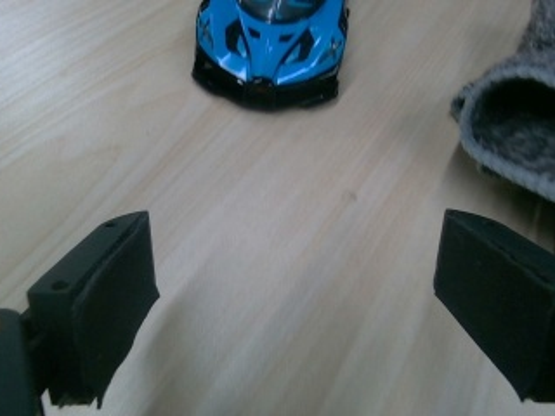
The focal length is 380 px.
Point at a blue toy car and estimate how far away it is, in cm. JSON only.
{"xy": [269, 40], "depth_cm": 16.4}
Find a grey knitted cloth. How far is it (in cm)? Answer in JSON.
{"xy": [540, 113], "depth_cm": 13.8}
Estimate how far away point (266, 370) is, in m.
0.11
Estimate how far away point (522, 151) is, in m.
0.13
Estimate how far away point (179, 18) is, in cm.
19.9
